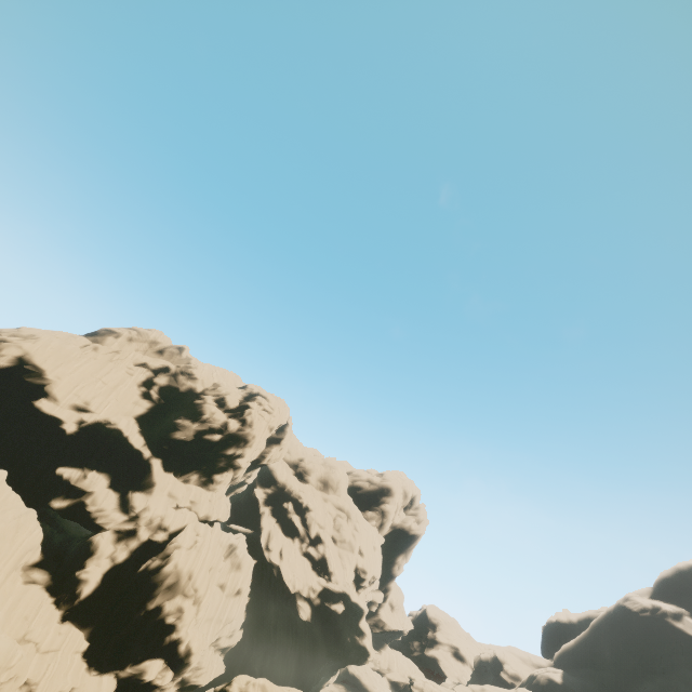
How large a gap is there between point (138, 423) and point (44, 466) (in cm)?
1003

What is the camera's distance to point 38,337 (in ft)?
144

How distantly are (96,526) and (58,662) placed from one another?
10.5 meters

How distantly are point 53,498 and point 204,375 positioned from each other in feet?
81.0

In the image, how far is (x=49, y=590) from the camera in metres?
31.2

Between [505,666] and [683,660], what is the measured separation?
29.3m

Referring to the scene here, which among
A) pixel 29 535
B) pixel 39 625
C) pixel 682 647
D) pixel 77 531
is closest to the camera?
pixel 39 625

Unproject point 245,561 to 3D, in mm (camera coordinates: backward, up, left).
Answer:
(-46375, -28912, 13405)

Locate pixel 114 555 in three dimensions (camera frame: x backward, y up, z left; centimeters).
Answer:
(-3466, -2096, 2323)

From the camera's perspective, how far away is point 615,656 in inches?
2411

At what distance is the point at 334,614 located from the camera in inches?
1932

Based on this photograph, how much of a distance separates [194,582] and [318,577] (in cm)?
2214

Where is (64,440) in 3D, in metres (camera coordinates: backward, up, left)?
(-40.12, -10.97, 32.66)

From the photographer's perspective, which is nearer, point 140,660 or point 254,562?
point 140,660

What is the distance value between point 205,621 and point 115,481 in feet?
64.3

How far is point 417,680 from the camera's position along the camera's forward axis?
164 ft

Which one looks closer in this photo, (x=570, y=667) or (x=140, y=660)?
(x=140, y=660)

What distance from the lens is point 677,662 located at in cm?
5622

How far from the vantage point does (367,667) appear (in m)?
76.2

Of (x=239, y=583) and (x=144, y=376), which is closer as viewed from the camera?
(x=239, y=583)

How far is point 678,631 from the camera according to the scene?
189 feet

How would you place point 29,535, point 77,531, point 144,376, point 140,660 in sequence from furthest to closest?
1. point 144,376
2. point 77,531
3. point 140,660
4. point 29,535

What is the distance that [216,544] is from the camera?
4172 centimetres
